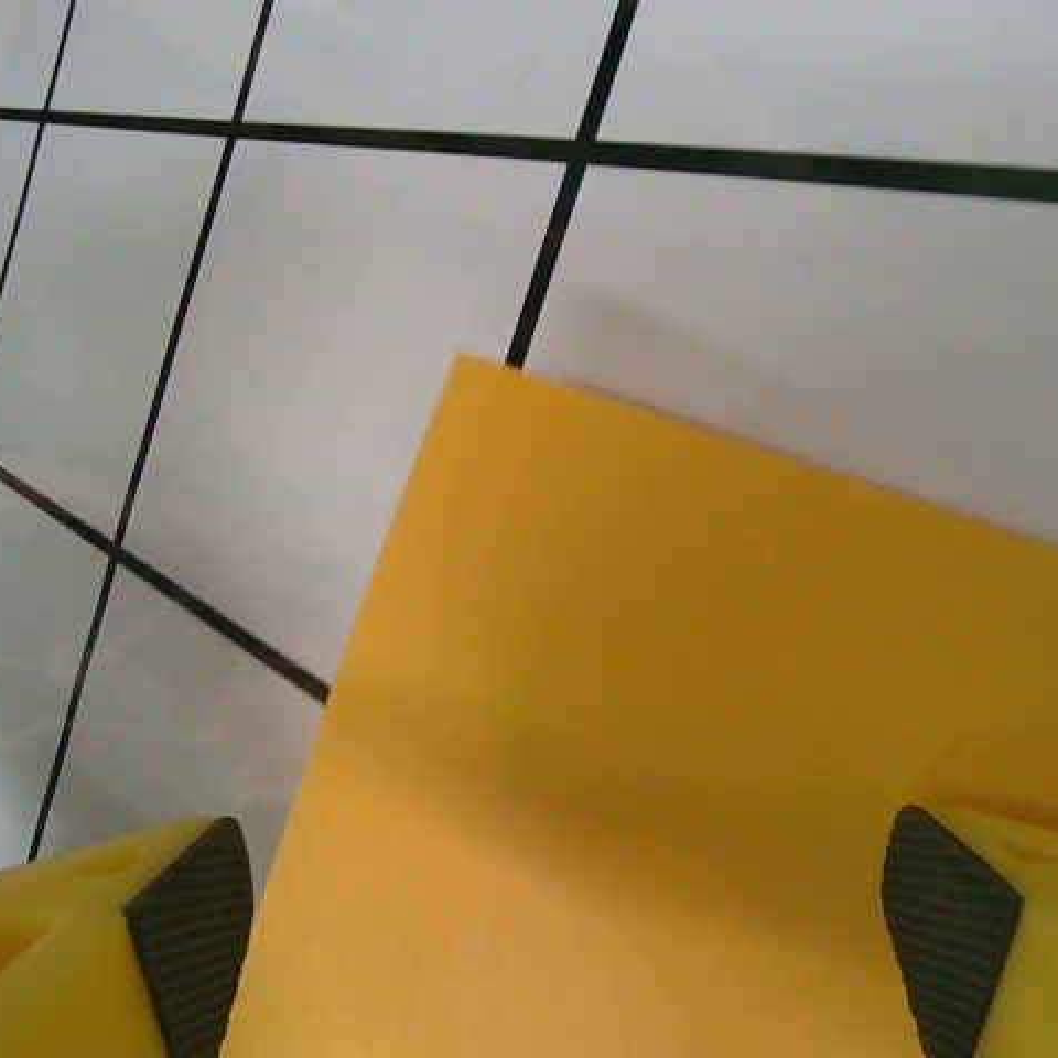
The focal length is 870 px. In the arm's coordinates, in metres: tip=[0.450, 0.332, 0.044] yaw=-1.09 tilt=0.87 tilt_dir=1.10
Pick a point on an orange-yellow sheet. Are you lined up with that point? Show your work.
Orange-yellow sheet: pixel (664, 660)
Where the gripper would land if it went straight down: (669, 834)
Gap right in the image ≈ 0.001 m
Gap up in the image ≈ 0.023 m
Image right, in the arm's axes = (cos(yaw), sin(yaw)) = (cos(-1.09), sin(-1.09)) = (0.462, -0.887)
Image up, in the arm's axes = (-sin(yaw), cos(yaw)) = (0.887, 0.462)
Move = gap right × image right + gap up × image up = 0.001 × (0.462, -0.887) + 0.023 × (0.887, 0.462) = (0.021, 0.010) m
New position = tip + move = (0.450, 0.332) + (0.021, 0.010) = (0.471, 0.342) m
Length of the move = √(0.021² + 0.010²) = 0.023 m
Lined up (within 0.02 m)? 0.023 ≥ 0.02, so no
